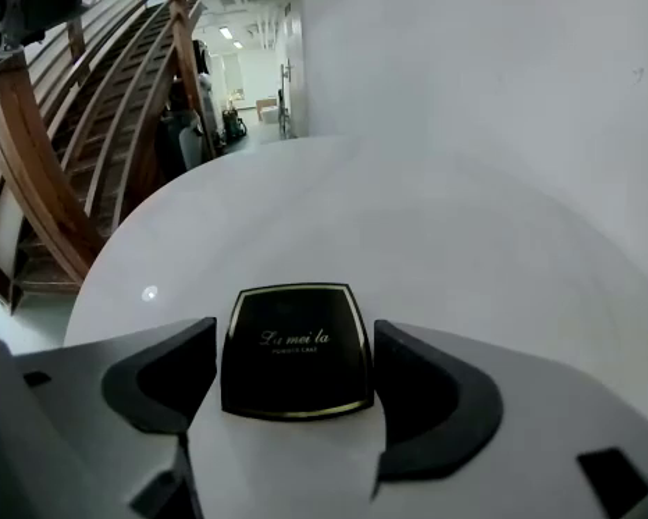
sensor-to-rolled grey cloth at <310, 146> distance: not in view
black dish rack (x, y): black dish rack not found
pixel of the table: <431, 220>
